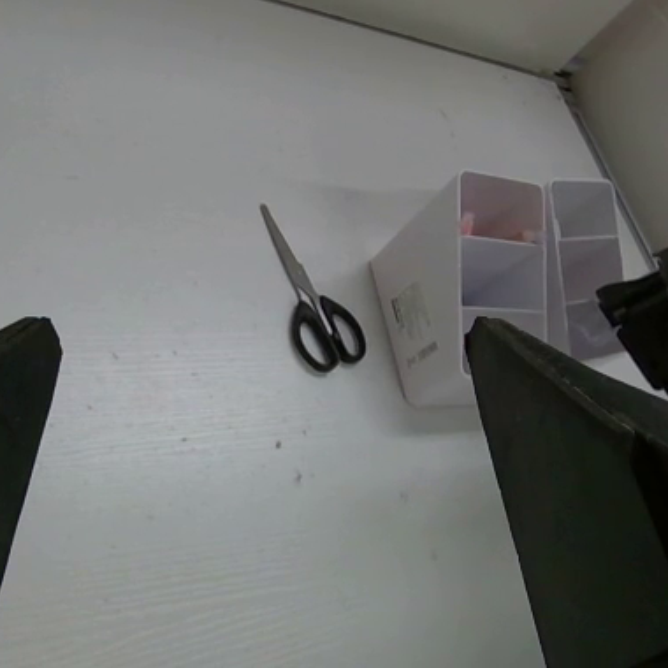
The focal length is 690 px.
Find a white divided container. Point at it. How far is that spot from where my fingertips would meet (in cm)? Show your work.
Where the fingertips would meet: at (262, 331), depth ≈ 14.9 cm
White divided container: at (438, 280), depth ≈ 53.9 cm
Forward = object depth - fingertip depth = 53.9 - 14.9 = 39.0 cm
Right of the fingertips ≈ 12.2 cm
Down from the fingertips ≈ 0.3 cm
Straight-line distance = √(forward² + right² + down²) = √(39.0² + 12.2² + 0.3²) = 40.9 cm
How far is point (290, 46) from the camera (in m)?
0.737
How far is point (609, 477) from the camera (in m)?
0.086
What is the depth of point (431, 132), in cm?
78.1
